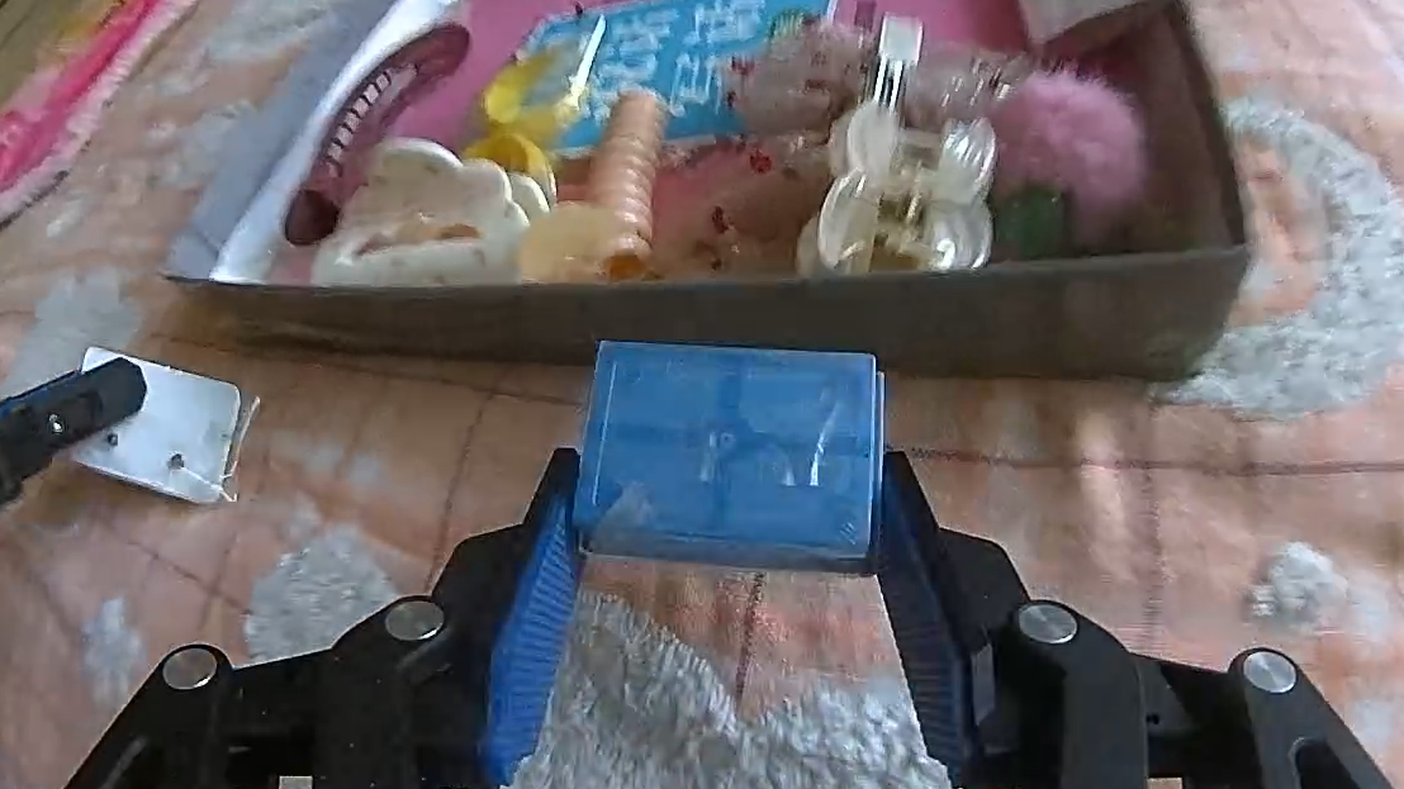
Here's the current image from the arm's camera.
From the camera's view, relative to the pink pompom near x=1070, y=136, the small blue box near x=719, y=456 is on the left.
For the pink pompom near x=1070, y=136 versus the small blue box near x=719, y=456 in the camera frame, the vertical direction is up.
